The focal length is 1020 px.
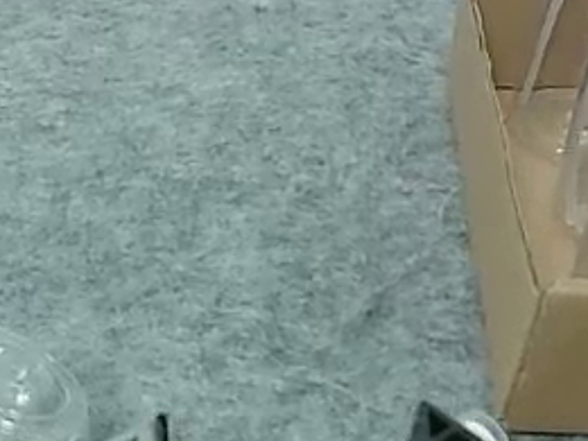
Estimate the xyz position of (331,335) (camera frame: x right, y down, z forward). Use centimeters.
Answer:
(1.1, 3.3, 29.1)

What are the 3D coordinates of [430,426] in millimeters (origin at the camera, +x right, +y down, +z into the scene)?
(16, 24, 118)

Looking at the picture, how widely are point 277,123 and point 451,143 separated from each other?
2.43 inches

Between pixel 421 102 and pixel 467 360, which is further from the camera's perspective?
pixel 421 102

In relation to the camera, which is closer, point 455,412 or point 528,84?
point 455,412

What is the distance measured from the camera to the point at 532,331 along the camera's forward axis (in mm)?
235

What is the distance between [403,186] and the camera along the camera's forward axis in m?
0.340

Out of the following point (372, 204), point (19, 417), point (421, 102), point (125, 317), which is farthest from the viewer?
point (421, 102)

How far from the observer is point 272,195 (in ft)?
1.102

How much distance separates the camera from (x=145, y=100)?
37.4 cm

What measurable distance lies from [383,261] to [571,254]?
0.185 ft

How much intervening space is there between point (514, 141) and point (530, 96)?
0.023 meters

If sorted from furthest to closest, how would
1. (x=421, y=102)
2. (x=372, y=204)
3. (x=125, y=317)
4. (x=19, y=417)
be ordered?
(x=421, y=102) > (x=372, y=204) > (x=125, y=317) > (x=19, y=417)

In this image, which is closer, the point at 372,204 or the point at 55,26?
the point at 372,204

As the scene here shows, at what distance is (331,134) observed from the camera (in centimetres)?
36.0

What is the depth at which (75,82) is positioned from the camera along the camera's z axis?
382 mm

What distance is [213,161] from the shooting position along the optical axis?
348mm

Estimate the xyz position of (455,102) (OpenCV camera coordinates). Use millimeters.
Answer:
(55, -40, 352)

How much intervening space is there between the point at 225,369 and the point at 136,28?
0.178 meters

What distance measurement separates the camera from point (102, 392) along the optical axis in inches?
10.89

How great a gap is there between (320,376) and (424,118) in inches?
4.88

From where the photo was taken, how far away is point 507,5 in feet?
1.141

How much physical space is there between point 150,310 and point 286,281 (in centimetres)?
4.2
